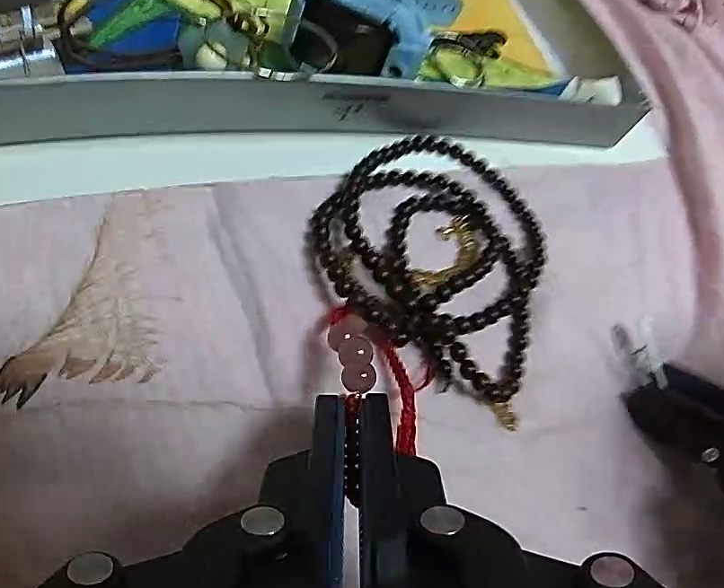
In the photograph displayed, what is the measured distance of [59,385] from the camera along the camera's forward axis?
12.0cm

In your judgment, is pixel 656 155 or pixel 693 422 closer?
pixel 693 422

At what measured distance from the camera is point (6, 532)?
0.098 meters

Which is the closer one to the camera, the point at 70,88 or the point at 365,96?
the point at 70,88

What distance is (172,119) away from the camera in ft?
0.532

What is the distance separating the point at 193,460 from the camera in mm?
124

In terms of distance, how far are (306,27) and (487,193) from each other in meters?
0.094

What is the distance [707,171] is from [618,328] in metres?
0.156

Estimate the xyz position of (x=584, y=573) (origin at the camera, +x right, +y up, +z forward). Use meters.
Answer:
(0.032, -0.040, 0.068)

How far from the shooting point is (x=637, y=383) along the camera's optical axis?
0.617ft

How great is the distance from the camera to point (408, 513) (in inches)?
3.31

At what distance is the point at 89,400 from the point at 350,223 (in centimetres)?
9.7

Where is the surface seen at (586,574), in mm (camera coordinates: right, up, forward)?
(32, -40, 67)

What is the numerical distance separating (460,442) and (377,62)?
0.425 feet

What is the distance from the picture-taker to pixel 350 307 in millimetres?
162

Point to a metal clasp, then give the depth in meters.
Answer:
[0,16], 0.132 meters

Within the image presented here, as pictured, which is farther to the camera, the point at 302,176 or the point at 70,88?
the point at 302,176

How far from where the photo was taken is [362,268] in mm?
170

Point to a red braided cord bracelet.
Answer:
(401, 384)
